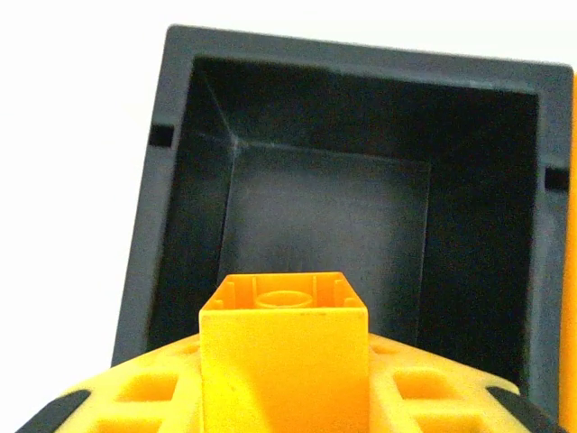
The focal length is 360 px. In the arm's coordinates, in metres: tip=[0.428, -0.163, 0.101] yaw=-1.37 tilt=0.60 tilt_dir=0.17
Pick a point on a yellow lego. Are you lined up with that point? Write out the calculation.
Yellow lego: at (283, 353)
Where the gripper would land if lowered vertically: (286, 351)
Gap right in the image: about -0.001 m
Gap up in the image: about 0.006 m
Image right, in the arm's axes = (cos(yaw), sin(yaw)) = (cos(-1.37), sin(-1.37)) = (0.199, -0.980)
Image up, in the arm's axes = (-sin(yaw), cos(yaw)) = (0.980, 0.199)
Move = gap right * image right + gap up * image up = -0.001 * (0.199, -0.980) + 0.006 * (0.980, 0.199) = (0.006, 0.002) m
Goal = tip + move = (0.428, -0.163) + (0.006, 0.002) = (0.434, -0.161) m
Length of the move = sqrt(0.006^2 + 0.002^2) = 0.006 m
Lined up (within 0.02 m)? 0.006 < 0.02, so yes
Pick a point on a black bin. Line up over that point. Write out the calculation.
Black bin: at (361, 56)
Where the gripper would land if lowered vertically: (286, 351)
Gap right in the image: about 0.023 m
Gap up in the image: about 0.082 m
Image right, in the arm's axes = (cos(yaw), sin(yaw)) = (cos(-1.37), sin(-1.37)) = (0.199, -0.980)
Image up, in the arm's axes = (-sin(yaw), cos(yaw)) = (0.980, 0.199)
Move = gap right * image right + gap up * image up = 0.023 * (0.199, -0.980) + 0.082 * (0.980, 0.199) = (0.085, -0.006) m
Goal = tip + move = (0.428, -0.163) + (0.085, -0.006) = (0.513, -0.169) m
Length of the move = sqrt(0.085^2 + (-0.006)^2) = 0.085 m
Lined up already (within 0.02 m)? 0.085 >= 0.02, so no
